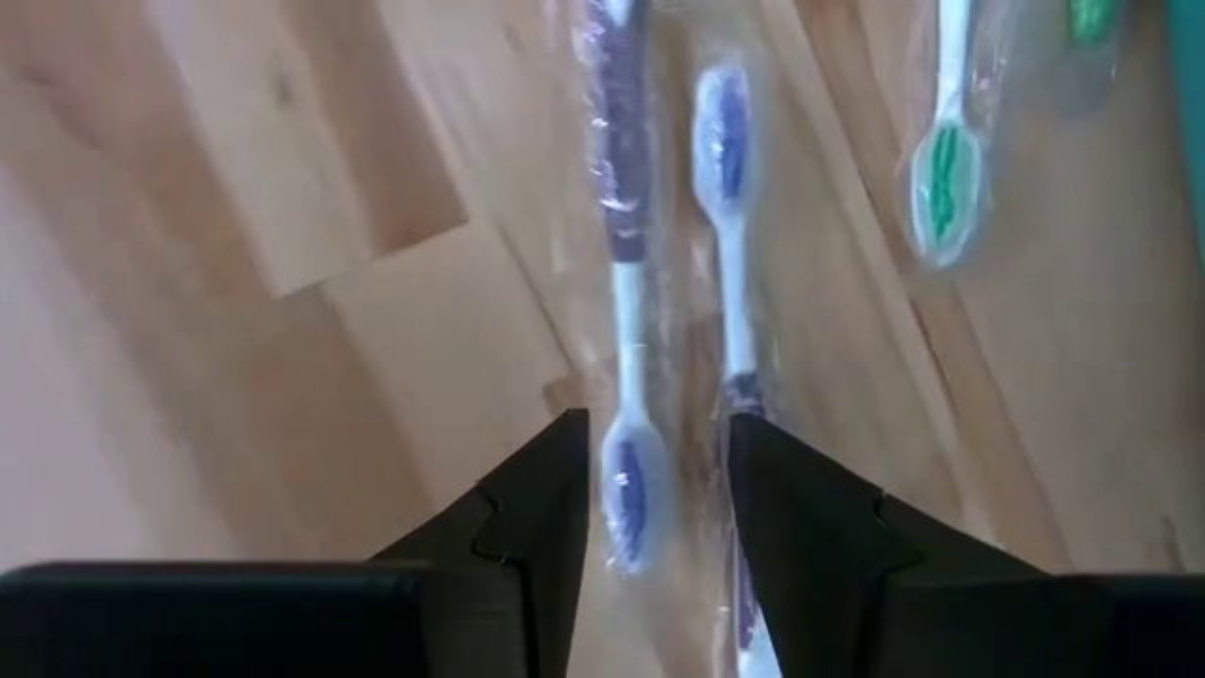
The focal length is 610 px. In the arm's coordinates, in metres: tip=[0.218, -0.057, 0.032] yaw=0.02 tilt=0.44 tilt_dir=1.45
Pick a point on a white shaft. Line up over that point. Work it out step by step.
White shaft: at (626, 272)
Going straight down, the gripper lands at: (641, 438)
Offset right in the image ≈ -0.003 m
Offset up in the image ≈ 0.039 m
Image right, in the arm's axes = (cos(yaw), sin(yaw)) = (cos(0.02), sin(0.02)) = (1.000, 0.020)
Image up, in the arm's axes = (-sin(yaw), cos(yaw)) = (-0.020, 1.000)
Move = offset right · image right + offset up · image up = -0.003 · (1.000, 0.020) + 0.039 · (-0.020, 1.000) = (-0.004, 0.039) m
Goal = tip + move = (0.218, -0.057) + (-0.004, 0.039) = (0.214, -0.018) m
Distance to move = √((-0.004)² + 0.039²) = 0.039 m
Lined up already (within 0.02 m)? 0.039 ≥ 0.02, so no
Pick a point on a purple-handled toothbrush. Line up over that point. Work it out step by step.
Purple-handled toothbrush: at (722, 140)
Going straight down, the gripper lands at: (641, 438)
Offset right in the image ≈ 0.018 m
Offset up in the image ≈ 0.070 m
Image right, in the arm's axes = (cos(yaw), sin(yaw)) = (cos(0.02), sin(0.02)) = (1.000, 0.020)
Image up, in the arm's axes = (-sin(yaw), cos(yaw)) = (-0.020, 1.000)
Move = offset right · image right + offset up · image up = 0.018 · (1.000, 0.020) + 0.070 · (-0.020, 1.000) = (0.017, 0.070) m
Goal = tip + move = (0.218, -0.057) + (0.017, 0.070) = (0.235, 0.013) m
Distance to move = √(0.017² + 0.070²) = 0.072 m
Lined up already (within 0.02 m)? 0.072 ≥ 0.02, so no
